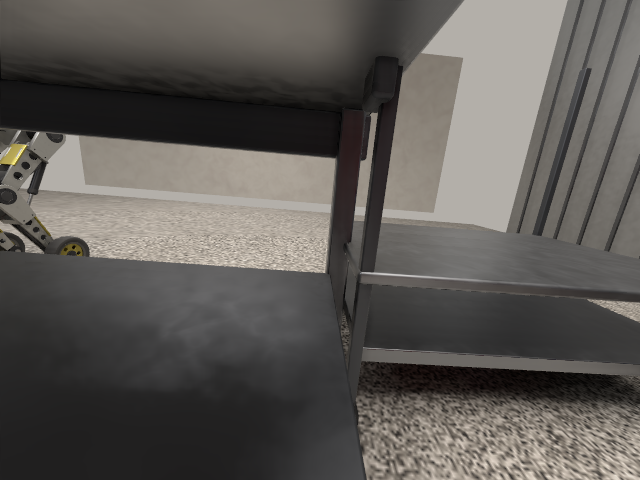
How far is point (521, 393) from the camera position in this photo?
0.77 m

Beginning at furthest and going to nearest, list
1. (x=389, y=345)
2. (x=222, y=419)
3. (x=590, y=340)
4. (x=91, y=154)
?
(x=91, y=154) → (x=590, y=340) → (x=389, y=345) → (x=222, y=419)

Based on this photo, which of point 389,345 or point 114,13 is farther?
point 389,345

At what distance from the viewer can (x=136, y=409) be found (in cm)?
28.8

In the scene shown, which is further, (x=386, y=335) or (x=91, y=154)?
(x=91, y=154)

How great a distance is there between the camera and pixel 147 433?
0.862ft

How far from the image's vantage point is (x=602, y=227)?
240.2cm

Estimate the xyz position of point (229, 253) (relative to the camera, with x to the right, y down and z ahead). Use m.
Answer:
(-0.720, 0.107, 1.910)

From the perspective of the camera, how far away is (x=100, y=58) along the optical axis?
48.7 cm

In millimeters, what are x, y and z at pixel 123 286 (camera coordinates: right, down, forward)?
(-475, 112, 581)

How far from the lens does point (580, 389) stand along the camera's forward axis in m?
0.81

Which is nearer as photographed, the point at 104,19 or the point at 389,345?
the point at 104,19

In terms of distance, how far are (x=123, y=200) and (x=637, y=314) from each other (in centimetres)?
633.2

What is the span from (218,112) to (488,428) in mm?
1149

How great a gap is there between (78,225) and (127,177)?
230.91 inches

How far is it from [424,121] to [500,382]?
24.667 feet

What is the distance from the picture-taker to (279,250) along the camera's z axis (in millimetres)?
2106

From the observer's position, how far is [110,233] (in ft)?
7.18

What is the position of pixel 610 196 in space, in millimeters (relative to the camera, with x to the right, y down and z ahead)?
(2849, -427, 2356)

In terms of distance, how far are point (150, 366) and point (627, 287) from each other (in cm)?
96.5

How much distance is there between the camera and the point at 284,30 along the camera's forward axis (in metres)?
0.34

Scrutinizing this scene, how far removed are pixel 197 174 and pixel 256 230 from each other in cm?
536.2

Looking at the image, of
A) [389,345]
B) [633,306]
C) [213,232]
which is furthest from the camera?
[213,232]
